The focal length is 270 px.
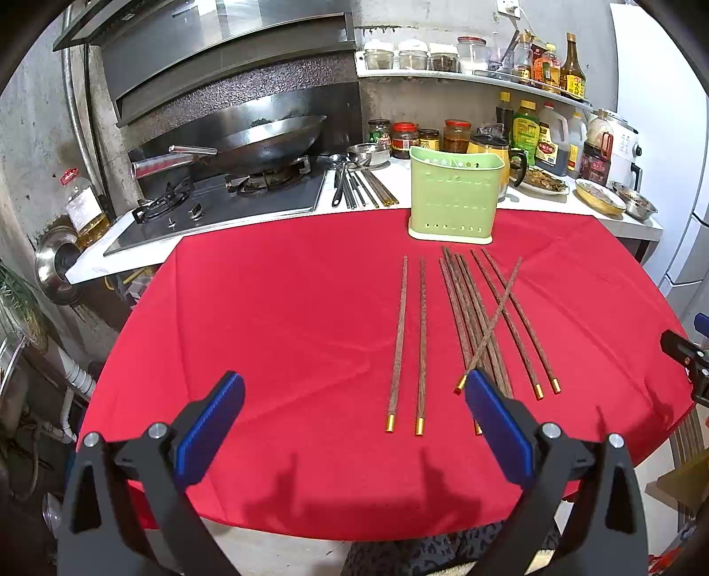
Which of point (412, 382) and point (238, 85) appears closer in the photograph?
point (412, 382)

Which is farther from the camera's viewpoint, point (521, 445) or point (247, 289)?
point (247, 289)

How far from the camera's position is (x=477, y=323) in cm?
28.7

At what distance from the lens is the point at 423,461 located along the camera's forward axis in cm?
19.4

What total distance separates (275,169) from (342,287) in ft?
1.458

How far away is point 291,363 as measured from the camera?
0.278 metres

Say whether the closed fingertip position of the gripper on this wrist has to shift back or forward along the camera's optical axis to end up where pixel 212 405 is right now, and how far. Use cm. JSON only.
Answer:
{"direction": "back", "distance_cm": 5.2}

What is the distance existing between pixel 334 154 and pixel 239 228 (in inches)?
18.77

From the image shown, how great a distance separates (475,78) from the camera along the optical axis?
19.73 inches

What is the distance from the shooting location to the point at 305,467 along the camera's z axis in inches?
7.81

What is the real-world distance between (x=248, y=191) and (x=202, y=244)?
0.746 ft

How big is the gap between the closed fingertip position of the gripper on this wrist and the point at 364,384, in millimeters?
133

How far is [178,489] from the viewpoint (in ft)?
0.143

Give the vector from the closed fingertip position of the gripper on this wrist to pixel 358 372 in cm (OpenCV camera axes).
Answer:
(0.5, 3.9, 13.3)

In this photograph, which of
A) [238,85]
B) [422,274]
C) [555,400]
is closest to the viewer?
[555,400]

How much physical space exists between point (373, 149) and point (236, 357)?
26.19 inches

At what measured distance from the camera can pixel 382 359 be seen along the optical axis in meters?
0.272

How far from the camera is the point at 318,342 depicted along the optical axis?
0.966ft

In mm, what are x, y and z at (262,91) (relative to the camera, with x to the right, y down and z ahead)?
(-286, -647, 639)

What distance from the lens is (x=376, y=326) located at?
11.93 inches

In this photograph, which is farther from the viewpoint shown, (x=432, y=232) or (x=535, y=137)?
(x=535, y=137)

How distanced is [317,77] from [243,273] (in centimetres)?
66.8

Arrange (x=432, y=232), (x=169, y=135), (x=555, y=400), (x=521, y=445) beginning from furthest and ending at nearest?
(x=169, y=135) > (x=432, y=232) > (x=555, y=400) > (x=521, y=445)

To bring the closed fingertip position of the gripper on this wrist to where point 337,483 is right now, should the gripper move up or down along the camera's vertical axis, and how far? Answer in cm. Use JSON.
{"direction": "down", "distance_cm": 11.7}

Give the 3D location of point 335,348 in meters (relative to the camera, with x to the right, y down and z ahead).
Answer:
(-0.019, 0.053, 0.287)

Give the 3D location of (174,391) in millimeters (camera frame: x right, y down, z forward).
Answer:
(-208, 108, 255)

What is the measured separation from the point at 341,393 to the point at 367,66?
29.99 inches
